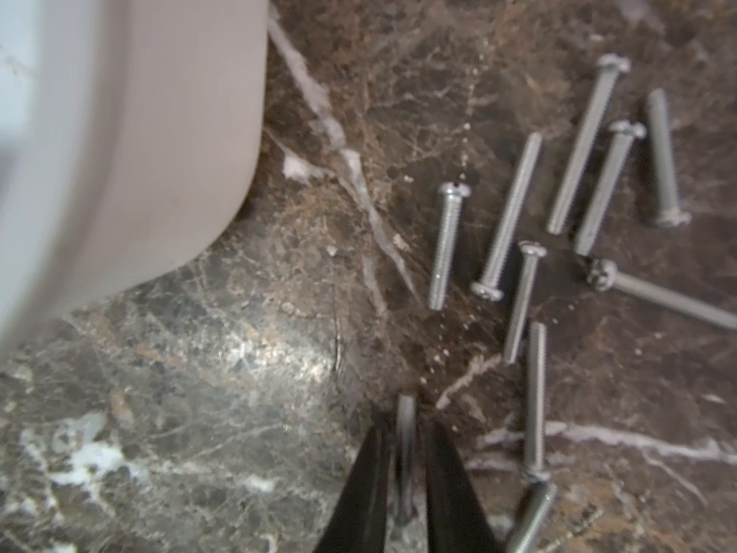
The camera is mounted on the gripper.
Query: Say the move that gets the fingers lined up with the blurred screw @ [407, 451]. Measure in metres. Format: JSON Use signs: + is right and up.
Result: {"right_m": 0.001, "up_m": -0.009}
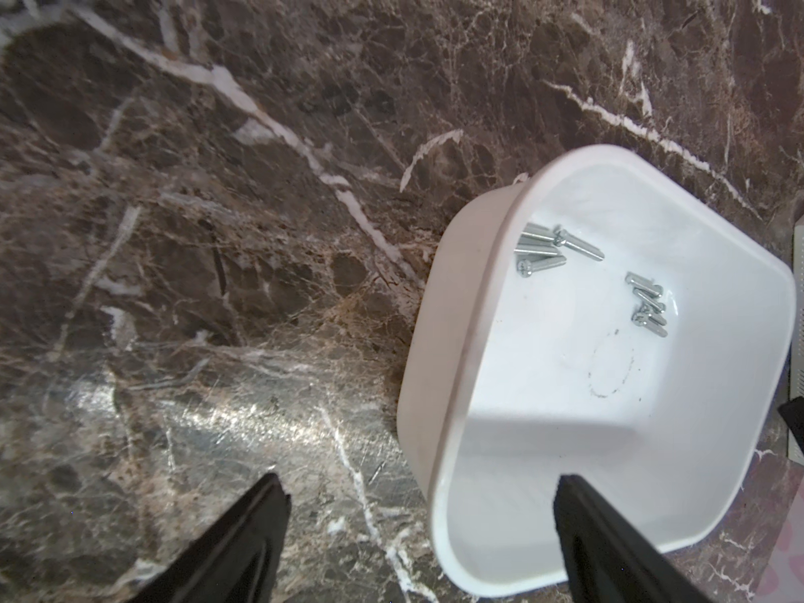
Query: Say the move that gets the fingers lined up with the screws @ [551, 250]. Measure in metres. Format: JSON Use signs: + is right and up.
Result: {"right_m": 0.073, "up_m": 0.025}
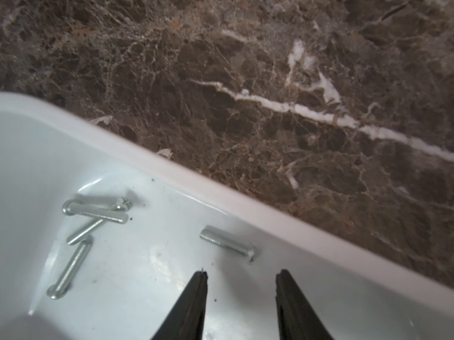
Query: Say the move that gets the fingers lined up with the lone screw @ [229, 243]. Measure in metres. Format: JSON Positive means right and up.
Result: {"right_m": -0.006, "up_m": 0.003}
